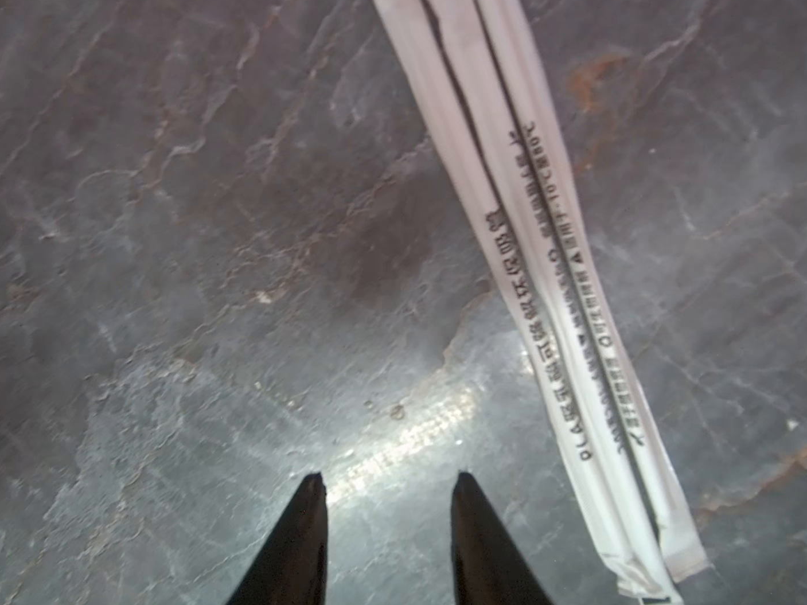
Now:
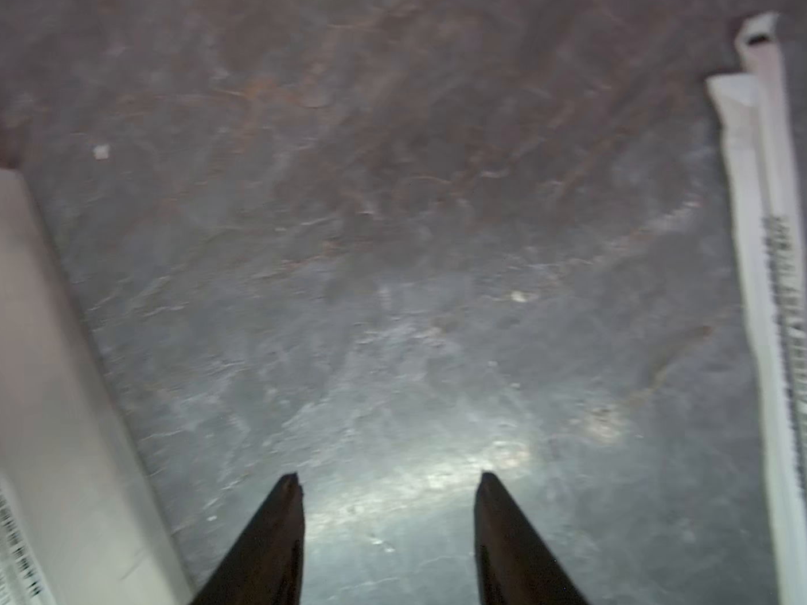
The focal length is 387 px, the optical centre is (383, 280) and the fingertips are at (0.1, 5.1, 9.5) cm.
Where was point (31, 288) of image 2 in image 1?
out of view
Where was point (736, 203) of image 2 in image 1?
[478, 119]
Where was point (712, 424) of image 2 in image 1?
[517, 392]
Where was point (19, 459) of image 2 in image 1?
out of view
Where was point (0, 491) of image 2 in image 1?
out of view
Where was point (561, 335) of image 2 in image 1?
[325, 331]
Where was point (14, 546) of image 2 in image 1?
out of view
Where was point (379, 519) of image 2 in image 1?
[188, 592]
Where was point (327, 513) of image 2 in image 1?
[129, 600]
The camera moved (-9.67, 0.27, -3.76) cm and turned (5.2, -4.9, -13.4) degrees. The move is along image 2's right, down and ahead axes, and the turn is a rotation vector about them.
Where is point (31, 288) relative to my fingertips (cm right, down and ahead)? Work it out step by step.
Match in image 1: out of view, so can't triangulate
Depth: about 21.0 cm
Right of the camera = (x - centre x) * depth / focal length = (31 - 383) * 21.0 / 387 = -19.1 cm
Down from the camera = (y - centre y) * depth / focal length = (288 - 280) * 21.0 / 387 = 0.4 cm
Offset = (right, down, depth) - fingertips = (-19.1, 0.4, 21.0) - (0.1, 5.1, 9.5) = (-19.2, -4.7, 11.5) cm
If I closed now, would that point be between the fingertips? no
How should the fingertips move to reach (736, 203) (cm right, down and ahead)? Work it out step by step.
Match in image 1: (478, 119)
Lens distortion: small
Without the rotation = (478, 119) rotated by (-5.2, 4.9, 13.4) degrees = (541, 184)
Parallax in x = 541 - 736 = -195 px
Pixels from centre = 541 - 383 = 158 px
Depth = (focal length * move right - pixels from centre * move ahead) / parallax = (387 * (-9.67) - 158 * (-3.76)) / (-195) = (-3742.29 - (-594.08)) / (-195) = -3148.21 / (-195) = 16.1 cm
Right of the camera: about 14.8 cm
Down from the camera: about -3.0 cm
Offset = (right, down, depth) - fingertips = (14.8, -3.0, 16.1) - (0.1, 5.1, 9.5) = (14.7, -8.1, 6.6) cm
If I closed now, would that point be between the fingertips? no
